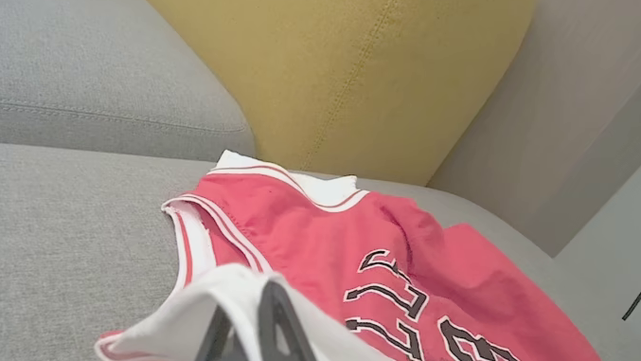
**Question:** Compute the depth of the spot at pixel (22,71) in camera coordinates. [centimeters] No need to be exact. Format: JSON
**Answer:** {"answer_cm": 45}

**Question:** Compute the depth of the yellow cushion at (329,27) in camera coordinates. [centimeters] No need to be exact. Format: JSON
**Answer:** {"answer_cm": 62}

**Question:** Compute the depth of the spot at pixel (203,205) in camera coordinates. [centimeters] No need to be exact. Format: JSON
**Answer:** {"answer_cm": 30}

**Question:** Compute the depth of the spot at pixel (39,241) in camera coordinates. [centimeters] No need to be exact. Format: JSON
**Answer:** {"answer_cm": 23}

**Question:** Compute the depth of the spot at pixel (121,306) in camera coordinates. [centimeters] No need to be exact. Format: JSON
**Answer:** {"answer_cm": 21}

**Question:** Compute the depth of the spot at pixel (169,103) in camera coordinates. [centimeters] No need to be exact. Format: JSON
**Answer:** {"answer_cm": 55}

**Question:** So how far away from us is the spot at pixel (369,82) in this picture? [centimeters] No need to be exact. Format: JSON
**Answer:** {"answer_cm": 62}

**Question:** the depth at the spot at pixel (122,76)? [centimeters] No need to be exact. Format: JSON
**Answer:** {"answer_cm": 54}

